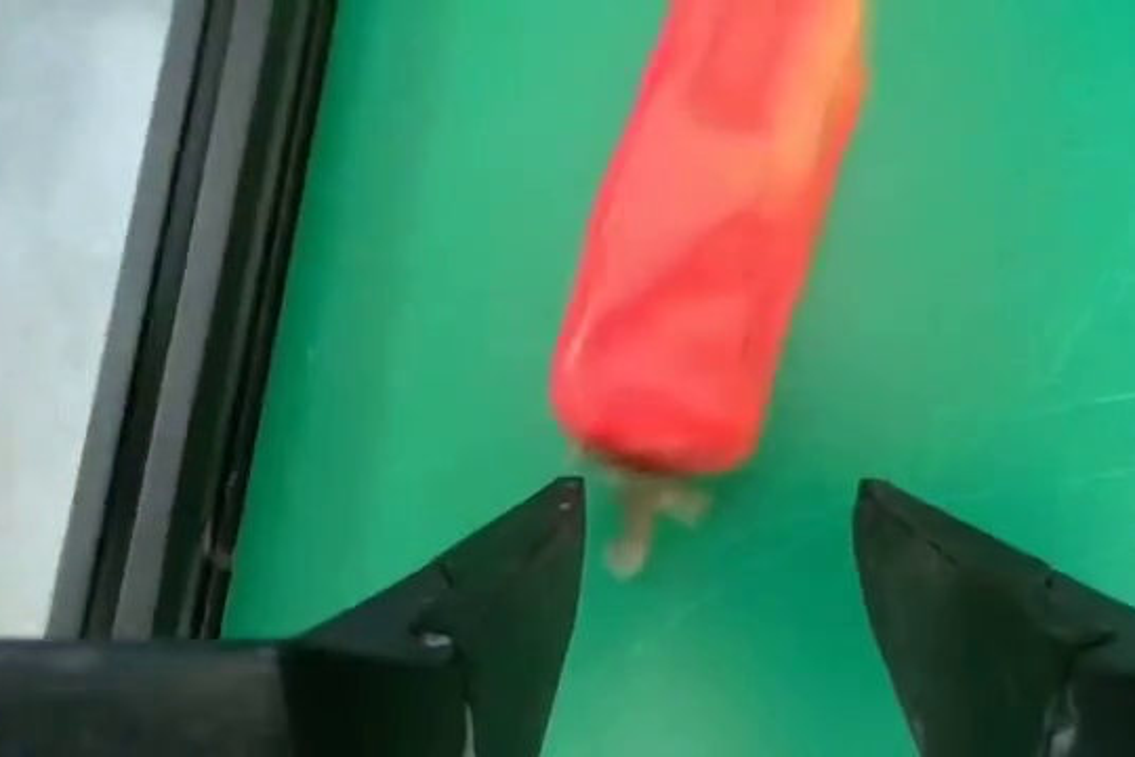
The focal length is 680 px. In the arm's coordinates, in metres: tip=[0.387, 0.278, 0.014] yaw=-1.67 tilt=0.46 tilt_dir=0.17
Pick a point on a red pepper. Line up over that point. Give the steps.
Red pepper: pixel (721, 177)
Spot straight below the gripper: (728, 500)
Gap right in the image: about 0.002 m
Gap up in the image: about 0.045 m
Image right, in the arm's axes = (cos(yaw), sin(yaw)) = (cos(-1.67), sin(-1.67)) = (-0.099, -0.995)
Image up, in the arm's axes = (-sin(yaw), cos(yaw)) = (0.995, -0.099)
Move = gap right * image right + gap up * image up = 0.002 * (-0.099, -0.995) + 0.045 * (0.995, -0.099) = (0.045, -0.006) m
New position = tip + move = (0.387, 0.278) + (0.045, -0.006) = (0.432, 0.272) m
Distance to move = sqrt(0.045^2 + (-0.006)^2) = 0.045 m
Lined up already (within 0.02 m)? 0.045 >= 0.02, so no
